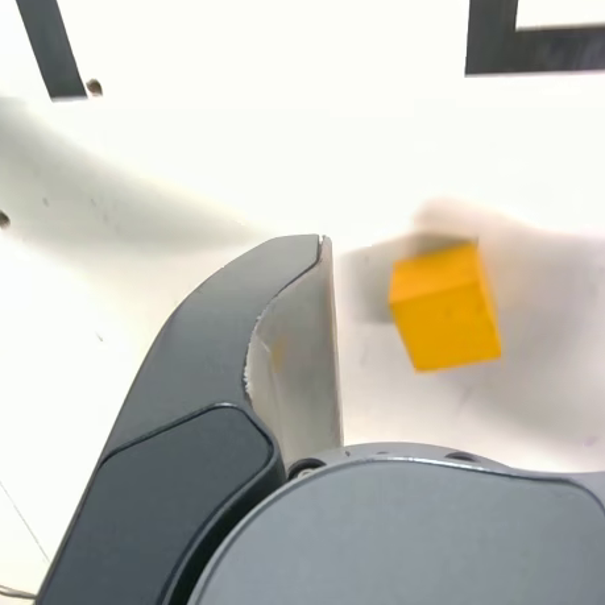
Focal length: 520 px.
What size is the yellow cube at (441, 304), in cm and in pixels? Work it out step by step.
Actual size ≈ 5.3 cm
Edge pixels: (429, 255), (457, 366)
Size in the image = √((457 - 429)² + (366 - 255)²) = 114 px
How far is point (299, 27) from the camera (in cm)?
20.6
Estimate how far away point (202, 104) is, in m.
0.230
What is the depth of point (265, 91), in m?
0.222
